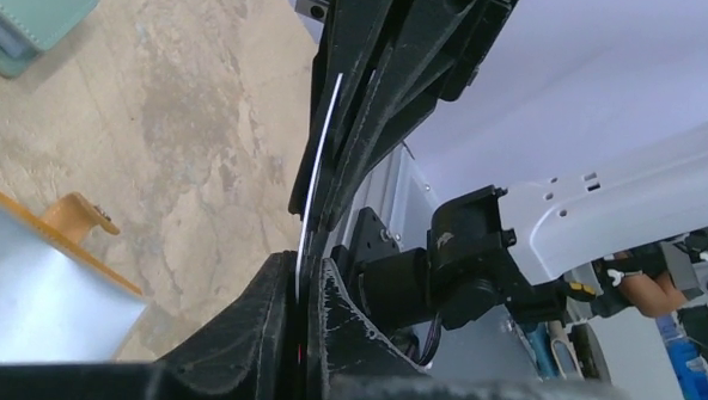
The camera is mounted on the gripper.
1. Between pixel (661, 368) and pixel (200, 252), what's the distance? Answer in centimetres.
Roughly 285.0 centimetres.
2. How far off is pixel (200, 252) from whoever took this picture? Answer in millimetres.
It's about 323 millimetres away.
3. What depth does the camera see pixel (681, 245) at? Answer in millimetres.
It's roughly 761 millimetres from the lens.
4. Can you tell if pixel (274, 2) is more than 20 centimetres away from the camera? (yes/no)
Yes.
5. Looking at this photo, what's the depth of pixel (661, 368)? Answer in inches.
It's 101.1 inches away.
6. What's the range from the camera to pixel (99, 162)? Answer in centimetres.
Approximately 27.7 centimetres.
